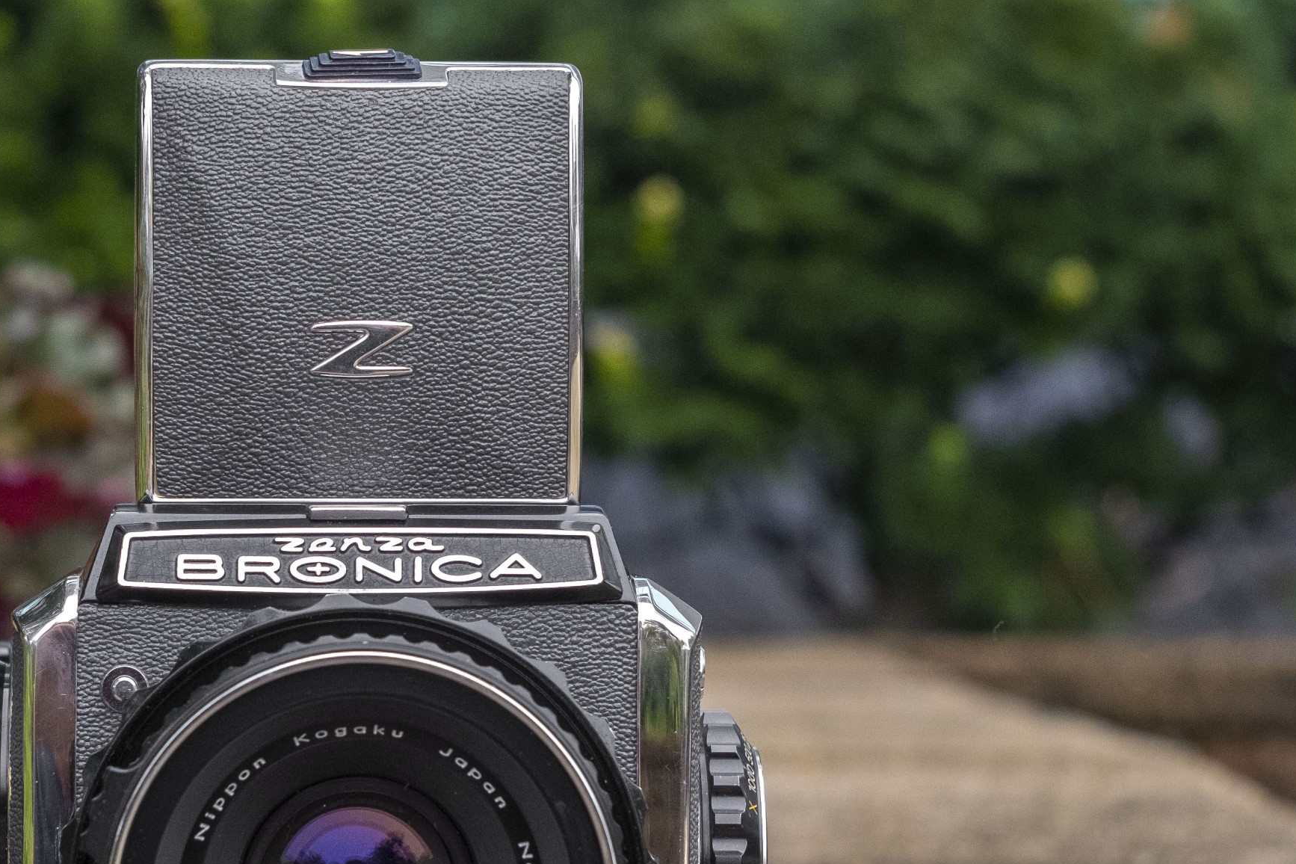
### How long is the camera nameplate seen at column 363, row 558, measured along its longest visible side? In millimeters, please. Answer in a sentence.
Tip to tip, the camera nameplate seen at column 363, row 558 measures about 70mm.

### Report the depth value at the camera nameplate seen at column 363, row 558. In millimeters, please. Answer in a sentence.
From where the picture was taken, the camera nameplate seen at column 363, row 558 is about 437mm away.

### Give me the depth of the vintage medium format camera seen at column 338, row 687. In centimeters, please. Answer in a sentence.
The vintage medium format camera seen at column 338, row 687 appears at a camera distance of 42.7cm.

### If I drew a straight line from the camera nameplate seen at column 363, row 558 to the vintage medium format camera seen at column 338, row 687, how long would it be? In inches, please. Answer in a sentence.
A straight line from the camera nameplate seen at column 363, row 558 to the vintage medium format camera seen at column 338, row 687 would be 0.8in long.

